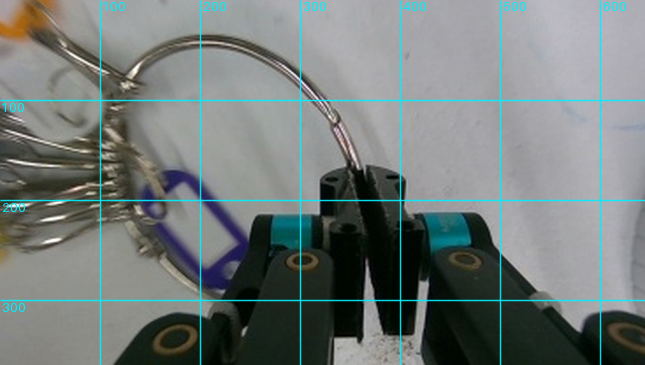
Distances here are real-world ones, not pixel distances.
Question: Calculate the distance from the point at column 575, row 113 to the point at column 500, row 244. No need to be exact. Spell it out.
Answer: fifty-two millimetres

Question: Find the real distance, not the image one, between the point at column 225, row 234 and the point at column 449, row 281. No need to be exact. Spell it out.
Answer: ninety millimetres

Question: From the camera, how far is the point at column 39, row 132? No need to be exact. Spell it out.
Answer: one hundred twenty-three millimetres

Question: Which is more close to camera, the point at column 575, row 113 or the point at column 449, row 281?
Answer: the point at column 449, row 281

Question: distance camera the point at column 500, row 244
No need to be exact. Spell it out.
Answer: one hundred forty millimetres

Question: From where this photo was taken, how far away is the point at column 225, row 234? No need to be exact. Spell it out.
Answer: one hundred thirty-four millimetres

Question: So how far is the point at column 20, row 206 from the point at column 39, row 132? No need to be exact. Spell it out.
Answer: twenty-six millimetres

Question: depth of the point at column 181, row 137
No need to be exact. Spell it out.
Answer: one hundred twenty-eight millimetres

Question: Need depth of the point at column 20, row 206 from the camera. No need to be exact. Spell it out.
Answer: one hundred twenty-six millimetres

